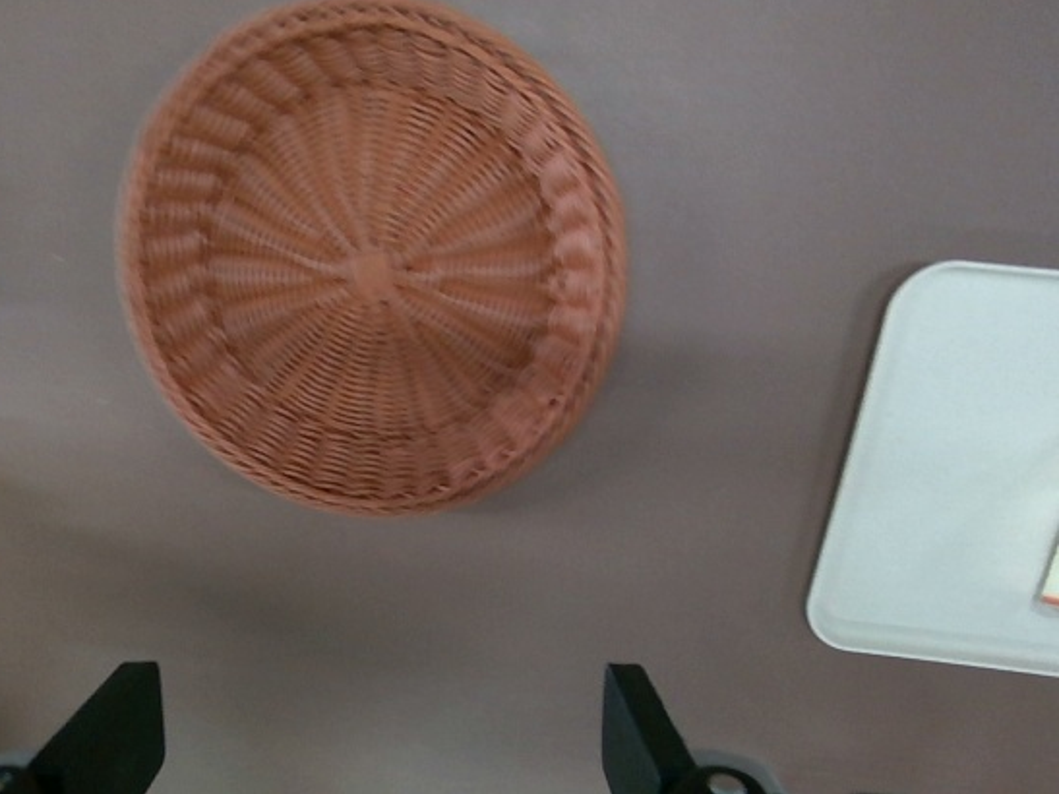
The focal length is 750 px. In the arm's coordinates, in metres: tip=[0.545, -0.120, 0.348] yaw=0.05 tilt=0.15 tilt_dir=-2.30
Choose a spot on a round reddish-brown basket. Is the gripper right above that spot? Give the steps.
Round reddish-brown basket: at (372, 221)
Spot straight below the gripper: (478, 374)
Offset right in the picture: about -0.064 m
Offset up in the picture: about 0.096 m
Picture right, in the arm's axes = (cos(yaw), sin(yaw)) = (cos(0.05), sin(0.05)) = (0.999, 0.050)
Picture up, in the arm's axes = (-sin(yaw), cos(yaw)) = (-0.050, 0.999)
Move = offset right * picture right + offset up * picture up = -0.064 * (0.999, 0.050) + 0.096 * (-0.050, 0.999) = (-0.069, 0.093) m
Target = tip + move = (0.545, -0.120) + (-0.069, 0.093) = (0.476, -0.027) m
Length of the move = sqrt((-0.069)^2 + 0.093^2) = 0.116 m
Lined up (within 0.02 m)? 0.116 >= 0.02, so no
